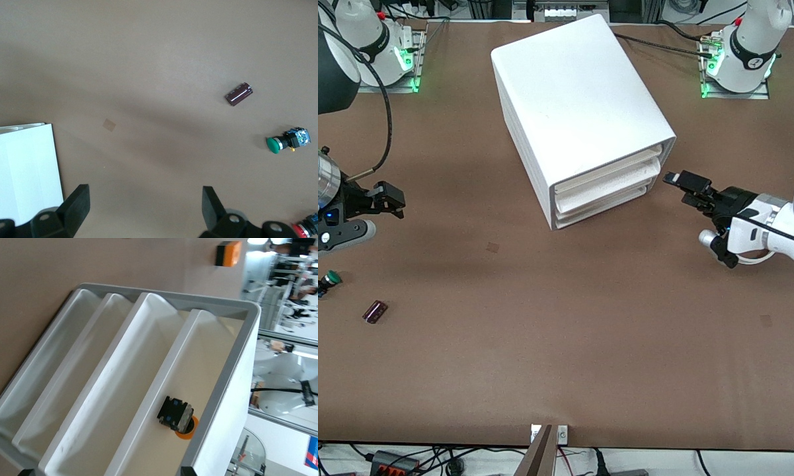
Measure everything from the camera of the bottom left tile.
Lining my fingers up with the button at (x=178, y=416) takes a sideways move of 7.3 centimetres right.
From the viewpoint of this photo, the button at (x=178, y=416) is 29.0 centimetres away.
